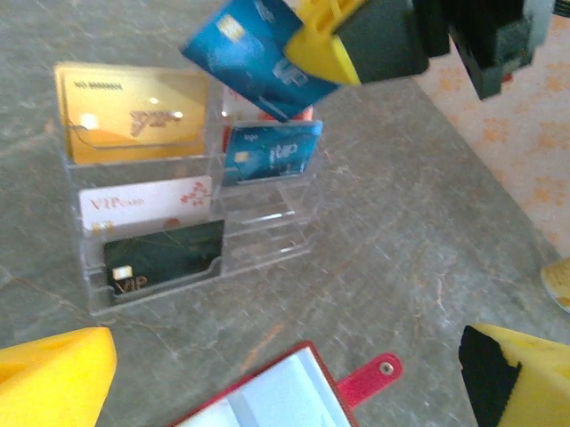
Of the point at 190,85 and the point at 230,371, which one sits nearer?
the point at 190,85

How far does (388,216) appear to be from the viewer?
43.0 cm

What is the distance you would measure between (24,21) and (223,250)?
311 mm

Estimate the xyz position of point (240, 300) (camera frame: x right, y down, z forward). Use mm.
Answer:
(-33, 71, 288)

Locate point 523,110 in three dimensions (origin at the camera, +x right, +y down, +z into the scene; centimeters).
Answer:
(43.2, -18.5, 61.8)

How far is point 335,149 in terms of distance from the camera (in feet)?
1.50

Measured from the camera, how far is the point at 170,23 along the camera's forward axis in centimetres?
45.5

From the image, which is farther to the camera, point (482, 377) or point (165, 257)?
point (165, 257)

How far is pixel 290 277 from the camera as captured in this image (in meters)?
0.32

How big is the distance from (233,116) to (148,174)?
0.08 m

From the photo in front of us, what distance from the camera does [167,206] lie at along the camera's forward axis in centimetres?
24.2

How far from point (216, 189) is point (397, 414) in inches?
9.46

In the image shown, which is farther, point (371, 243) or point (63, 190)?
point (371, 243)

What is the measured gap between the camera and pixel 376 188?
45.2 centimetres

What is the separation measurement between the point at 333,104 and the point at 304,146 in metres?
0.25

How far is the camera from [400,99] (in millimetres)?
632

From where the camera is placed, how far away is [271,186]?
31.2 centimetres

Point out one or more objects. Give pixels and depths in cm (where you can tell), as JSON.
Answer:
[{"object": "clear acrylic stand", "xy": [268, 200]}, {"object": "blue card", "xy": [254, 53], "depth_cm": 18.0}, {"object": "black card", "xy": [165, 256], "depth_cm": 24.7}, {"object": "white VIP card", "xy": [147, 203], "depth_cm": 23.2}, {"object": "gold card", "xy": [134, 116], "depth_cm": 22.2}]
